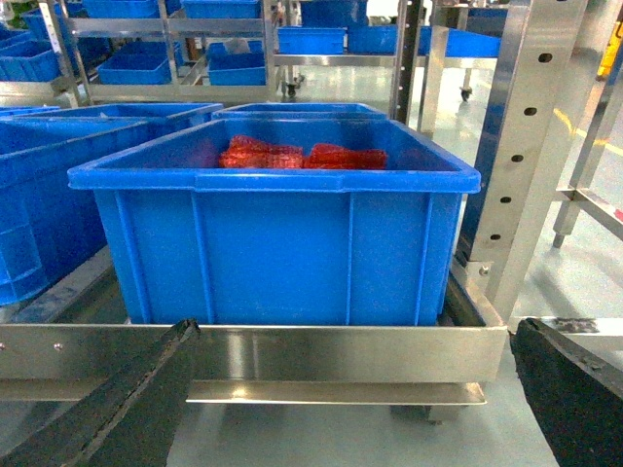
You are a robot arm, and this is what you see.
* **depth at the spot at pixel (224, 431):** 652 millimetres
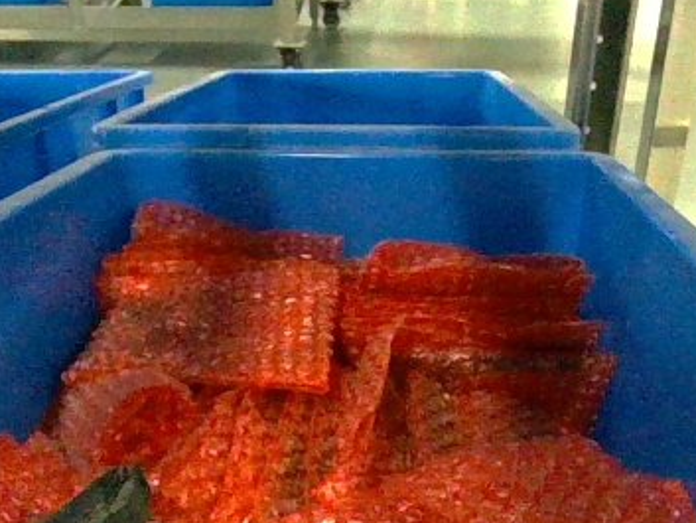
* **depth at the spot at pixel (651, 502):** 268 millimetres
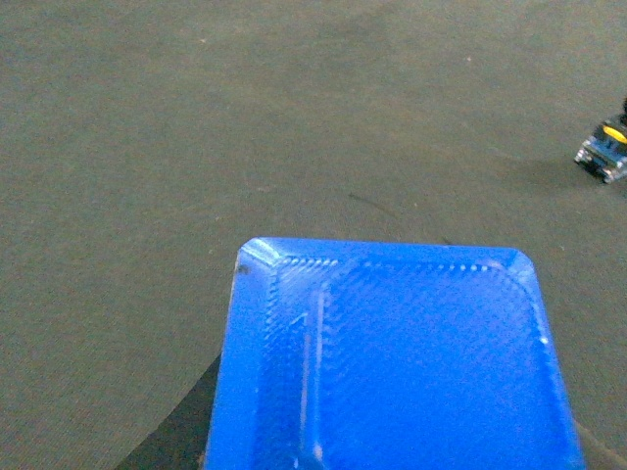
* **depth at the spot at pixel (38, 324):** 219 millimetres
